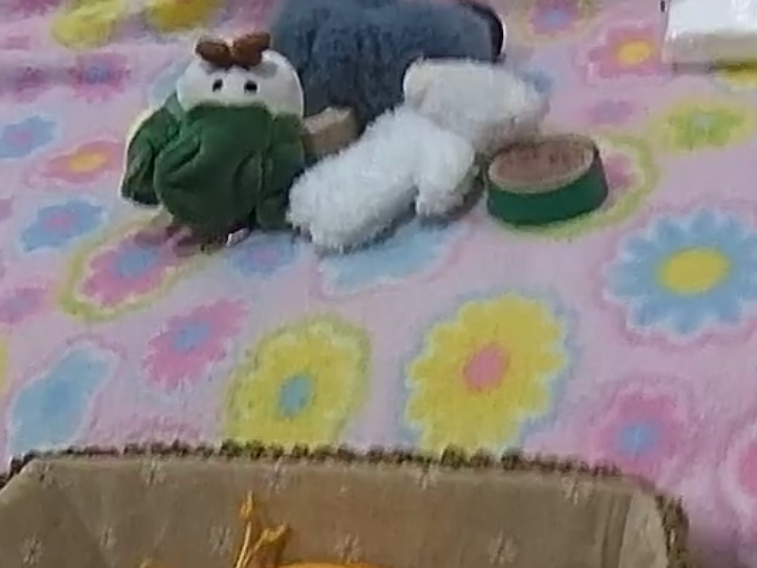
### If this photo were mirrored by mistake, on which side of the green tape roll would the green-dressed doll appear, left or right?
right

### If crop_x is updated from the green tape roll's center x to the white packet at pixel column 720, row 23's center x, does the crop move toward the right or left?
right

### Using pixel coordinates with the origin at the top-left corner, does the white packet at pixel column 720, row 23 have a larger x value than the green-dressed doll?
yes

